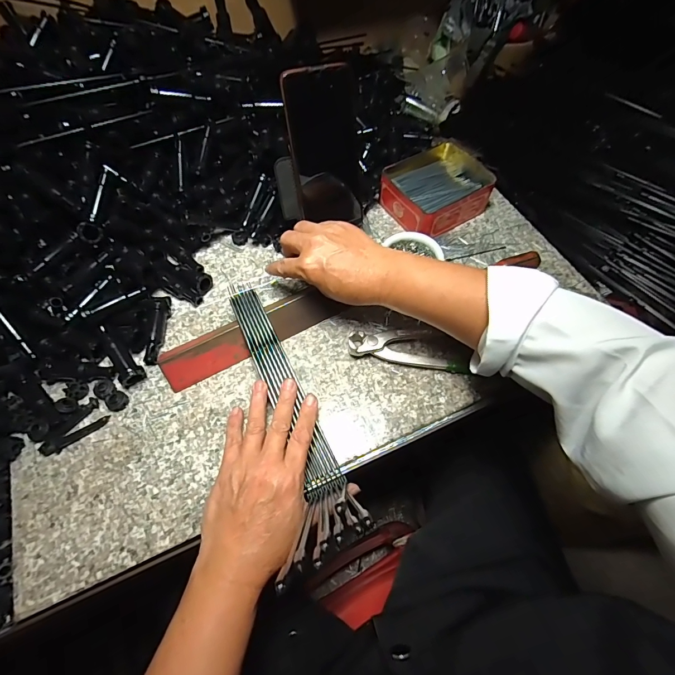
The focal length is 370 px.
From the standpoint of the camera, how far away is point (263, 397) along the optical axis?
13.65 inches

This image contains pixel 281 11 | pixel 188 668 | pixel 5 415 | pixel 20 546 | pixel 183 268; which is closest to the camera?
pixel 188 668

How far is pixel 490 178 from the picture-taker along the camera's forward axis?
47.6 centimetres

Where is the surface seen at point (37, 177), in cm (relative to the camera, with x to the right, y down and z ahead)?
(-32.2, -17.2, 39.1)

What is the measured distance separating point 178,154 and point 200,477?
0.375 metres

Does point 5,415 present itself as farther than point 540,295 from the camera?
Yes

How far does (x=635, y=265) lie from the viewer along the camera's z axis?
44.8 cm

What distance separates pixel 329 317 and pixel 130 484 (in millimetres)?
252

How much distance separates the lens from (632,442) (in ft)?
0.756

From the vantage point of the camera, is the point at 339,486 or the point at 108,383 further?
the point at 108,383

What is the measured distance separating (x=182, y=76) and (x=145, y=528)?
0.507 meters

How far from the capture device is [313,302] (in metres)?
0.409

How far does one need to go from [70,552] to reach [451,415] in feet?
1.171

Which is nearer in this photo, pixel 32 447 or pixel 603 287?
pixel 32 447

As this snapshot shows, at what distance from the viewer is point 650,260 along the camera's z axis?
0.449 meters

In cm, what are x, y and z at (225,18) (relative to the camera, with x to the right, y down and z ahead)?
(-15.8, -45.0, 51.6)

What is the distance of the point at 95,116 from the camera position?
1.354 feet

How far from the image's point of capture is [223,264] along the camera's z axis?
0.459 metres

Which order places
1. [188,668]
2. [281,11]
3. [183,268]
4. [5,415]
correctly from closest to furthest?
[188,668] < [5,415] < [183,268] < [281,11]

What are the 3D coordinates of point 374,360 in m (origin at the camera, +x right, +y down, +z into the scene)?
(0.040, 0.025, 0.392)

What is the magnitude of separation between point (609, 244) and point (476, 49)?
35.5 centimetres

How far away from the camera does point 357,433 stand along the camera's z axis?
0.353 m

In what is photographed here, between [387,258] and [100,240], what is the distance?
0.329 meters
